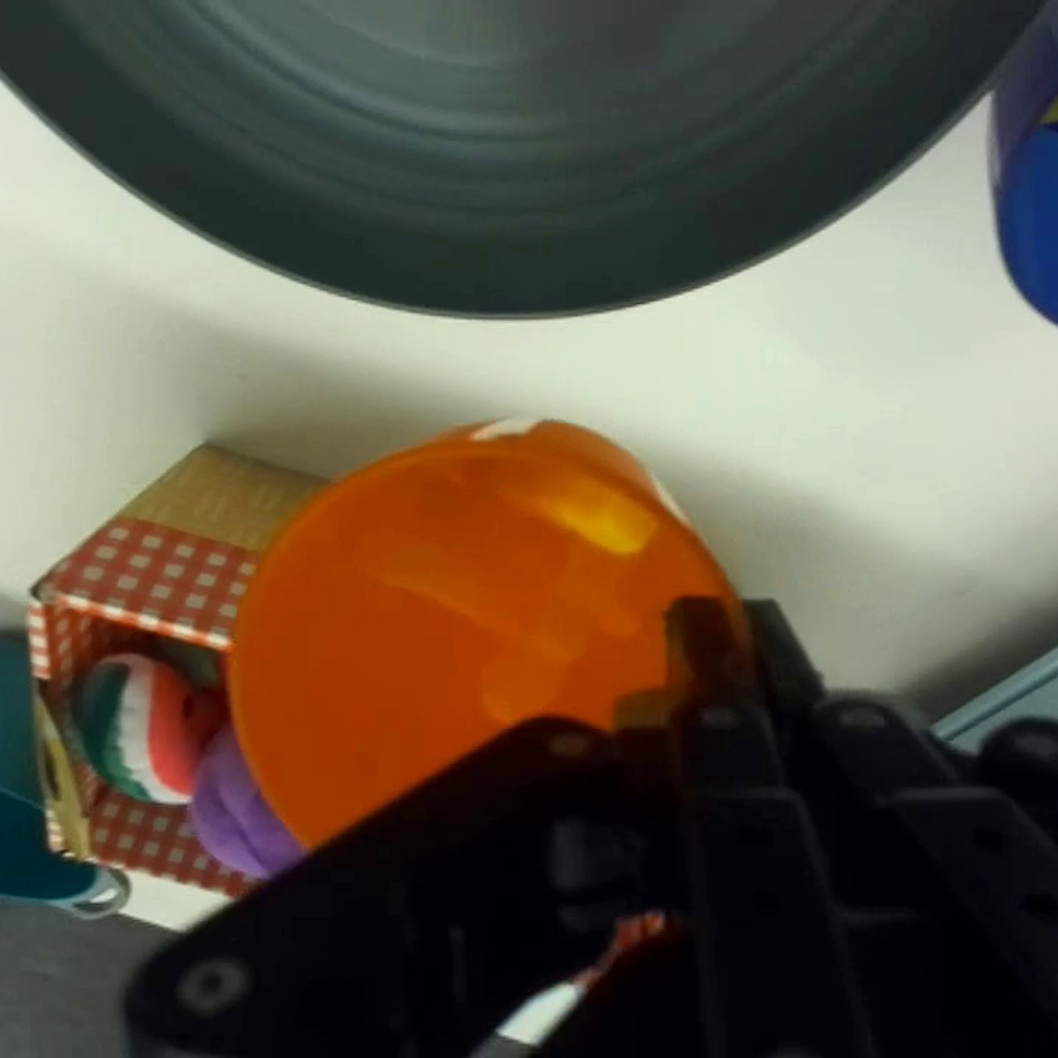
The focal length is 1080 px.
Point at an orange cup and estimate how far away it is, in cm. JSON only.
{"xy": [469, 582], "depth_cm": 19.3}
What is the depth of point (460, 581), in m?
0.193
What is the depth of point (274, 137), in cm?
26.5
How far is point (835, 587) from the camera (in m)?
0.410
